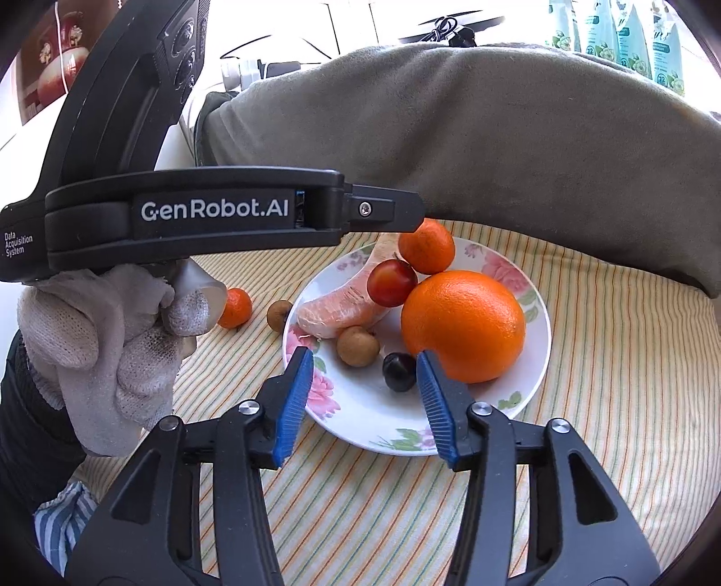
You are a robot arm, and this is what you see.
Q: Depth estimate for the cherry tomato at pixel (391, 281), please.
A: 0.174 m
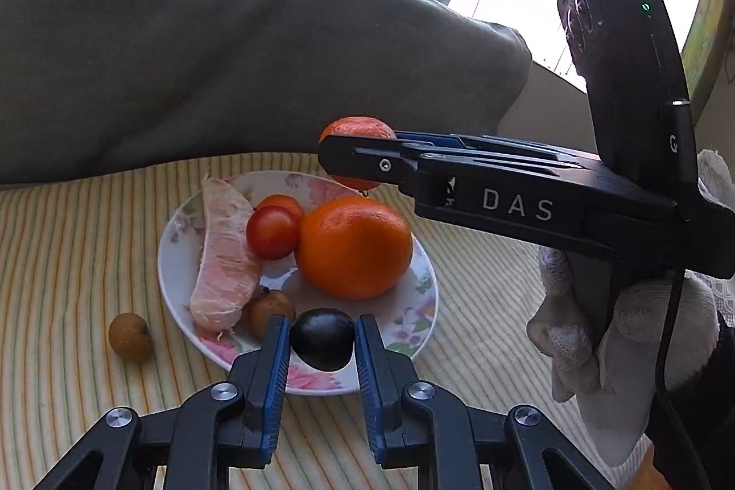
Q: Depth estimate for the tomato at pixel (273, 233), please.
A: 0.195 m
